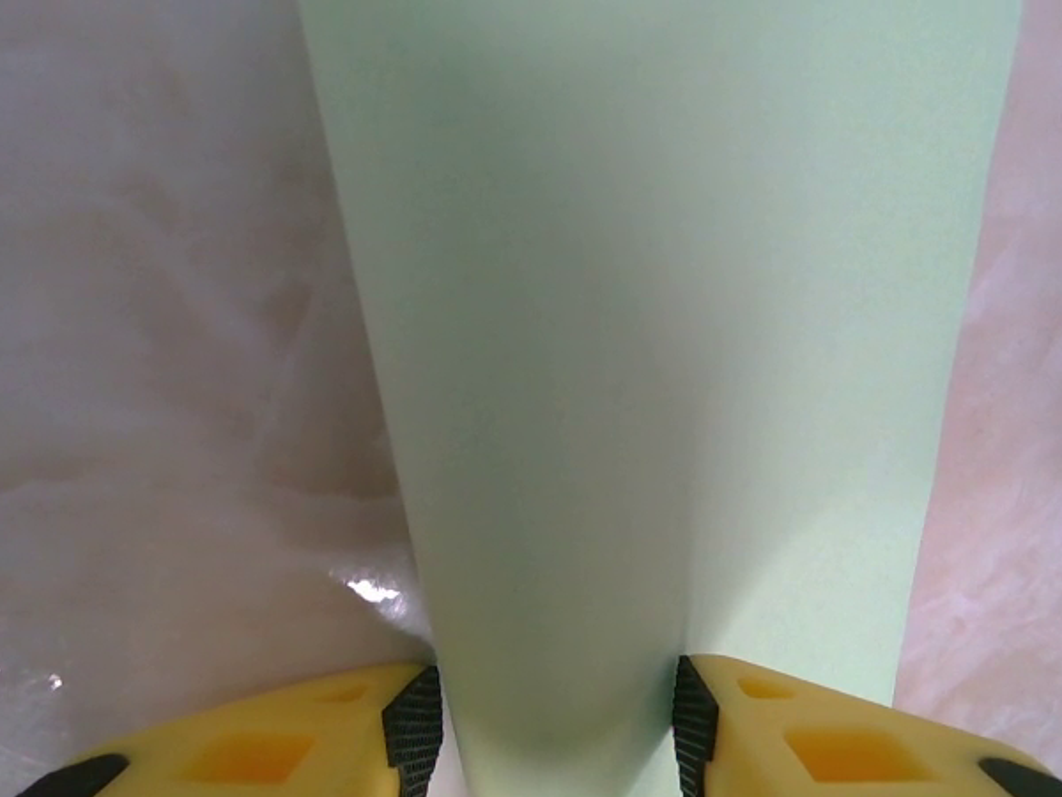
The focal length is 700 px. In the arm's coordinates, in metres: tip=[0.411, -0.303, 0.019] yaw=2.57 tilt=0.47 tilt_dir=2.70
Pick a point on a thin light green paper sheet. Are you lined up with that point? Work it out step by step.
Thin light green paper sheet: pixel (664, 234)
Spot straight below the gripper: (541, 672)
Offset right in the image ~ 0.015 m
Offset up in the image ~ 0.057 m
Image right, in the arm's axes = (cos(yaw), sin(yaw)) = (cos(2.57), sin(2.57)) = (-0.841, 0.541)
Image up, in the arm's axes = (-sin(yaw), cos(yaw)) = (-0.541, -0.841)
Move = offset right * image right + offset up * image up = 0.015 * (-0.841, 0.541) + 0.057 * (-0.541, -0.841) = (-0.043, -0.040) m
Goal = tip + move = (0.411, -0.303) + (-0.043, -0.040) = (0.368, -0.343) m
Length of the move = sqrt((-0.043)**2 + (-0.040)**2) = 0.059 m
Lined up (within 0.02 m)? 0.059 >= 0.02, so no
